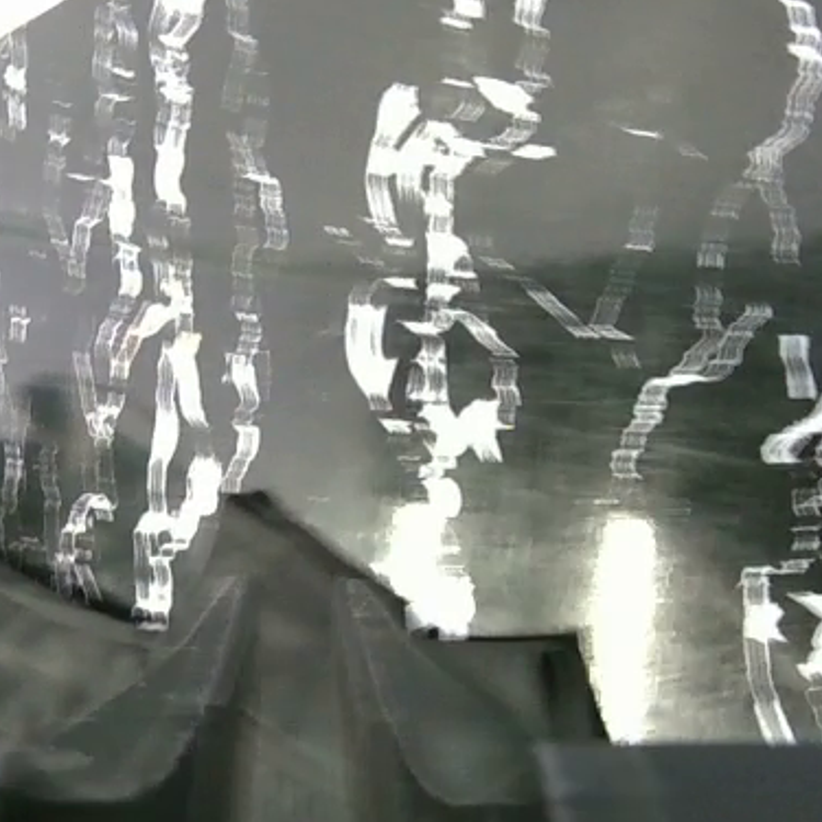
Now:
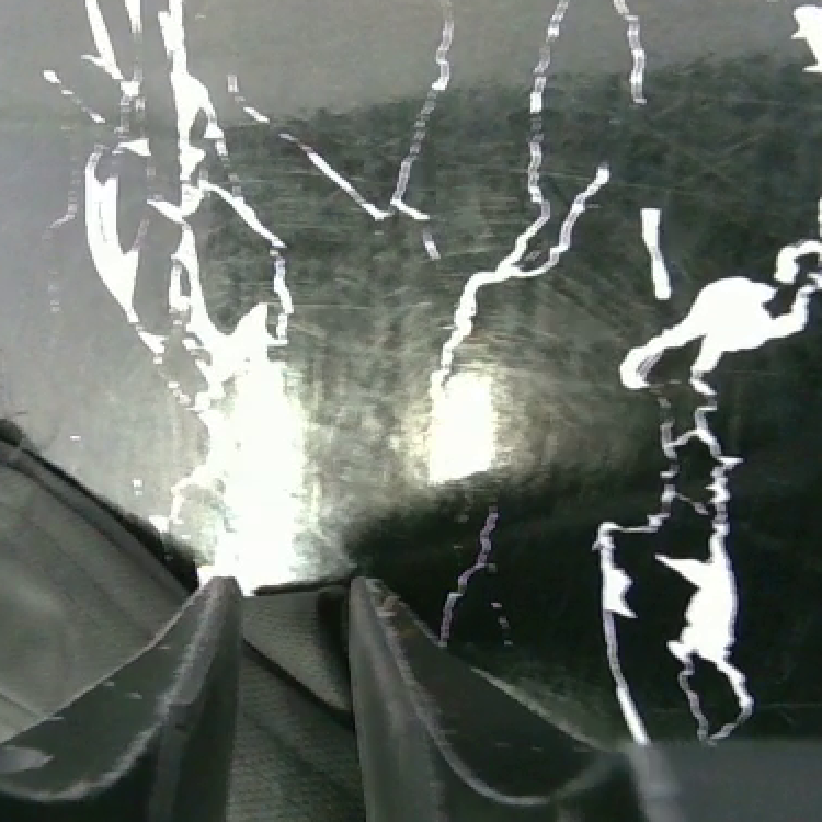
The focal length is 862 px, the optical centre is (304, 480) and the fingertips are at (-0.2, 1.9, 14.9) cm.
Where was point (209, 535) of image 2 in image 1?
[426, 579]
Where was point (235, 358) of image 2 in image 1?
[466, 438]
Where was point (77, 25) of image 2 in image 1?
[357, 196]
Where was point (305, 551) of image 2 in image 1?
[516, 590]
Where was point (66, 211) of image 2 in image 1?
[328, 326]
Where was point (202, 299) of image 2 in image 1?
[447, 393]
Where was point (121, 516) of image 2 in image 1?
[353, 563]
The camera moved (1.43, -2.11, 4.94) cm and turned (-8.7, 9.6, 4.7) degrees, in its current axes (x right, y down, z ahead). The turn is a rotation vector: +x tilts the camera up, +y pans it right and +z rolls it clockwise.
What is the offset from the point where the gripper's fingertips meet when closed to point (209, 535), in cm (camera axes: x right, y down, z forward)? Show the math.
Match in image 1: (426, 579)
Lens distortion: small
Without the rotation = (426, 579) rotated by (8.7, -9.6, -4.7) degrees = (283, 443)
Disparity in y = 443 - 535 = -92 px
Pixels from centre = 443 - 480 = -37 px
Depth = (focal length · move down - pixels from centre · move ahead) / disparity = (862 · (-2.11) - (-37) · 4.94) / (-92) = (-1818.82 - (-182.78)) / (-92) = -1636.04 / (-92) = 17.8 cm
Right of the camera = (x - centre x) · depth / focal length = (209 - 304) · 17.8 / 862 = -2.0 cm
Down from the camera = (y - centre y) · depth / focal length = (535 - 480) · 17.8 / 862 = 1.1 cm
From the fingertips = (right, down, depth) - fingertips = (-2.0, 1.1, 17.8) - (-0.2, 1.9, 14.9) = (-1.8, -0.8, 2.9) cm
Between the fingers? no
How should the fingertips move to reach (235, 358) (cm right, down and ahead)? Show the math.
Match in image 1: (466, 438)
Lens distortion: small
Without the rotation = (466, 438) rotated by (8.7, -9.6, -4.7) degrees = (312, 299)
Disparity in x = 312 - 235 = 77 px
Pixels from centre = 312 - 304 = 8 px
Depth = (focal length · move right - pixels from centre · move ahead) / disparity = (862 · 1.43 - 8 · 4.94) / 77 = (1232.66 - 39.52) / 77 = 1193.14 / 77 = 15.5 cm
Right of the camera = (x - centre x) · depth / focal length = (235 - 304) · 15.5 / 862 = -1.2 cm
Down from the camera = (y - centre y) · depth / focal length = (358 - 480) · 15.5 / 862 = -2.2 cm
From the fingertips = (right, down, depth) - fingertips = (-1.2, -2.2, 15.5) - (-0.2, 1.9, 14.9) = (-1.0, -4.1, 0.6) cm
Between the fingers? no
